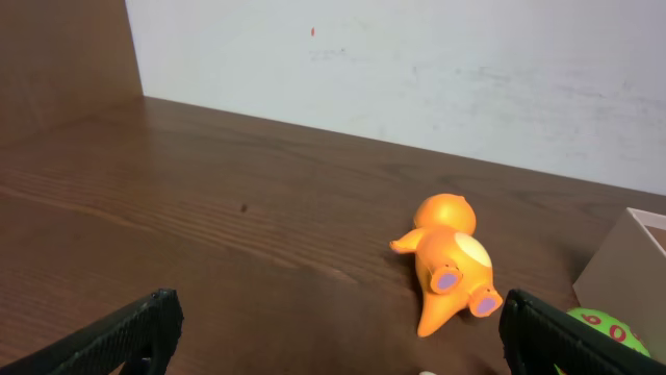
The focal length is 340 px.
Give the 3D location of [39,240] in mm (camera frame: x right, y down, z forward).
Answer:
(-296, 52, 334)

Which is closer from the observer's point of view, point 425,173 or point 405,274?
point 405,274

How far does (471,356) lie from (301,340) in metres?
0.14

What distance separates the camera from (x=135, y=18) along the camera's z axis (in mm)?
620

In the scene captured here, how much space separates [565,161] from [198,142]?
24.33 inches

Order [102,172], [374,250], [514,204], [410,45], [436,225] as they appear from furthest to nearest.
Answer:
[410,45]
[514,204]
[102,172]
[374,250]
[436,225]

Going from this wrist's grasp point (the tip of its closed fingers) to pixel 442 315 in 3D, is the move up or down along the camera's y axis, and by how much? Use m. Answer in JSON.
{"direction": "down", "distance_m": 0.070}

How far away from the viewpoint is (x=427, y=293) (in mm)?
282

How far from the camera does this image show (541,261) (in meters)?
0.39

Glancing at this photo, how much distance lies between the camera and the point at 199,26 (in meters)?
0.60

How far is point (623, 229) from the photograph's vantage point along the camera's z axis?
0.991ft

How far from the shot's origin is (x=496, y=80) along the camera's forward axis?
0.53 metres

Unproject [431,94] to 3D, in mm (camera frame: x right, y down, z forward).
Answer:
(161, -158, 568)

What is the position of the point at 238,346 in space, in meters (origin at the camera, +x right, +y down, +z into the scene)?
(-0.076, 0.124, 0.263)

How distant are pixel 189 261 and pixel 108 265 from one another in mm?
73

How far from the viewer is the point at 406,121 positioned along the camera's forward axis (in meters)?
0.60

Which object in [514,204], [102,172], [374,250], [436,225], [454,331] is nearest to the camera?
[454,331]

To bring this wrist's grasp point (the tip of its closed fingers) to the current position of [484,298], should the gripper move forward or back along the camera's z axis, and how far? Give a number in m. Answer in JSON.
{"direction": "forward", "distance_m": 0.170}

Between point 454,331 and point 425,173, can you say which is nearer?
point 454,331

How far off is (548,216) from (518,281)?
0.17 m

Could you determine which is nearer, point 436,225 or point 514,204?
point 436,225

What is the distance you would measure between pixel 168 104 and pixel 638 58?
792mm

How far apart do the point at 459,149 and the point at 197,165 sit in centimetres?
43.9

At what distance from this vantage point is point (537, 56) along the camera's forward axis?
1.657 feet

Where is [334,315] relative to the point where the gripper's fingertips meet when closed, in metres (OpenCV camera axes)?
(0.000, 0.077, 0.201)

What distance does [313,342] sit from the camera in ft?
0.90

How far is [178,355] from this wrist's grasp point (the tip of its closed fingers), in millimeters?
215
